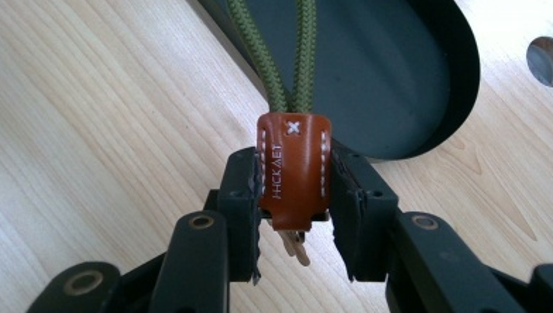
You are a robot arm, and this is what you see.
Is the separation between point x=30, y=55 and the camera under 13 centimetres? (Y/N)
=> N.
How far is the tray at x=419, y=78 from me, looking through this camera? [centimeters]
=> 25.9
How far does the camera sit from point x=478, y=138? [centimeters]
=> 26.3
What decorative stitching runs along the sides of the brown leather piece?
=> White dashed stitching.
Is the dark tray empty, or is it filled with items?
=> It appears empty.
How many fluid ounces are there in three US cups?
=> Three US cups contain 24 US fluid ounces.
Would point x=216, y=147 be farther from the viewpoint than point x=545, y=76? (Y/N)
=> N.
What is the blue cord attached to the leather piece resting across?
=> The cord is green rather than blue, and it extends across the dark tray.
